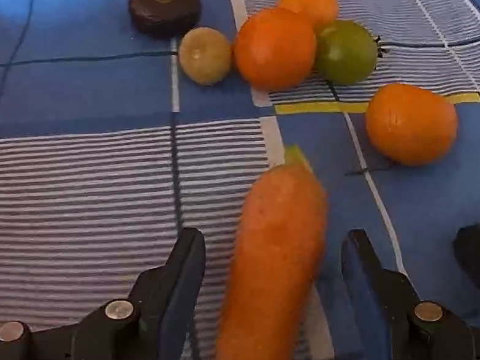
Suppose the robot wants the green tomato near (346, 52) to leave its view as fast as possible. Should it rotate the camera left or right?
left
Treated as a south-up map, would the orange carrot lie to the north of the dark round fruit near (165, 6)?
yes
Copying the photo's arrangement of the green tomato near (346, 52) and the orange carrot onto a shelf, which side would the orange carrot occupy, left or right?
left
A laser rangefinder at the camera fires one pulse that strikes both the small olive fruit near (205, 55) and the orange carrot. Does the reflection off the small olive fruit near (205, 55) come back later?
yes
If the arm must grab whichever item is horizontally nearer the left edge of the image, which does it take, the orange carrot or the dark round fruit near (165, 6)?
the dark round fruit
To focus on the orange carrot instead of the small olive fruit near (205, 55), should a photographer set the lens nearer or farther?
nearer
